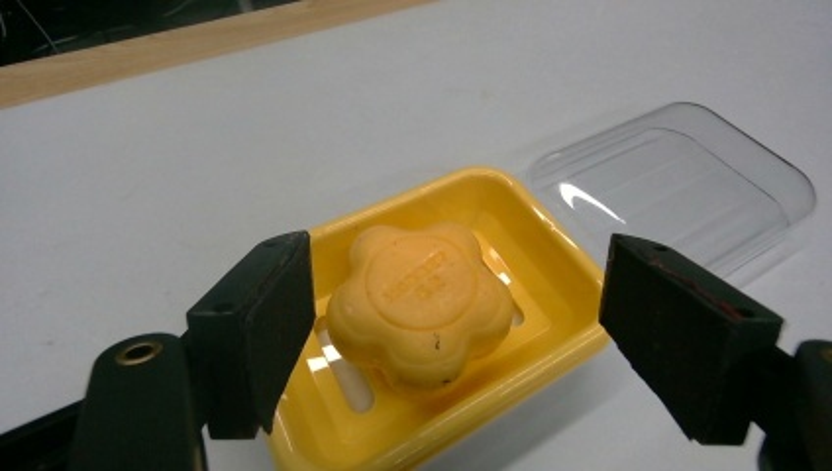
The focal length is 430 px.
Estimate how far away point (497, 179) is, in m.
0.19
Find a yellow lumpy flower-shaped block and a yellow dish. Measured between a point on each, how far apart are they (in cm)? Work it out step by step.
Yellow lumpy flower-shaped block: at (420, 311), depth ≈ 13.9 cm
Yellow dish: at (350, 426), depth ≈ 15.5 cm
Offset in the image plane ≈ 5.2 cm
Depth offset = 15.5 - 13.9 = 1.6 cm
Straight-line distance = sqrt(offset in the image plane^2 + depth offset^2) = sqrt(5.2^2 + 1.6^2) = 5.4 cm
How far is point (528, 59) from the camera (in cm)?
30.8
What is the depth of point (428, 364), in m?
0.13
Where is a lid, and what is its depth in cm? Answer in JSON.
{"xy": [672, 181], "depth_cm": 24.1}
